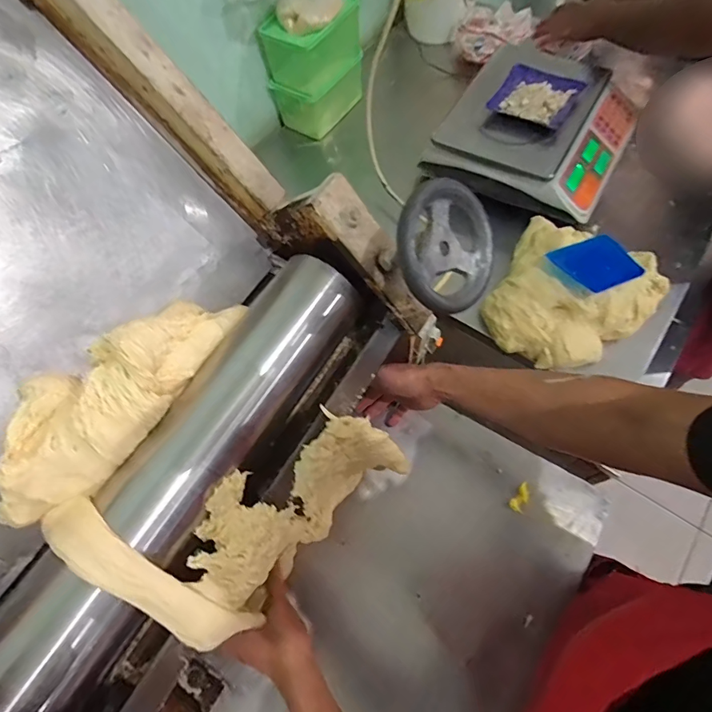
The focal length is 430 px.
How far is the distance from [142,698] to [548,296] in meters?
0.702

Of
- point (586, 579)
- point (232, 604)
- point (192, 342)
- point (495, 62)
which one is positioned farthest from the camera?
point (495, 62)

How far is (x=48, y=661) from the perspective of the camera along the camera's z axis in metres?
0.351

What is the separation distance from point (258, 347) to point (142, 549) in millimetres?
217

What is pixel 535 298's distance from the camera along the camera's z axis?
65.9 cm

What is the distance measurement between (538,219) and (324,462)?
55.8 centimetres

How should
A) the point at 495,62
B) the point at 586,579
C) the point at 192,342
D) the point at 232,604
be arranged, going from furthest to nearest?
the point at 495,62 → the point at 586,579 → the point at 192,342 → the point at 232,604

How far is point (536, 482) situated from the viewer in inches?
27.09

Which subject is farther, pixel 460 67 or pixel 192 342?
pixel 460 67

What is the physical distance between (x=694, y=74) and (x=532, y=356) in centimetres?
110.6

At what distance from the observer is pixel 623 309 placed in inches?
25.94

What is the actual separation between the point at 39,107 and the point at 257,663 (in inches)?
25.09

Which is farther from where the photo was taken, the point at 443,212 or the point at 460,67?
the point at 460,67

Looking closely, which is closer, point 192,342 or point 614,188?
point 192,342

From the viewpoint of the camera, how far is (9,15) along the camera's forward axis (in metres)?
0.420

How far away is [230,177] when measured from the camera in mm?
487

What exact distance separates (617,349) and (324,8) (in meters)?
0.801

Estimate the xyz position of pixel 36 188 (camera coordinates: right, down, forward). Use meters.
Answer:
(-0.327, -0.171, 0.437)

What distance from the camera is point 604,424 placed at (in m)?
0.439

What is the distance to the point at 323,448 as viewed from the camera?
0.448 meters

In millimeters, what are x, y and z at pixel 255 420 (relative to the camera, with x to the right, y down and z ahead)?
(-106, 68, 450)

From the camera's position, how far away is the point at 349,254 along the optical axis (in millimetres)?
465

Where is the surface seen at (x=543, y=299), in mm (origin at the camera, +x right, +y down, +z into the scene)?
(295, -89, 671)
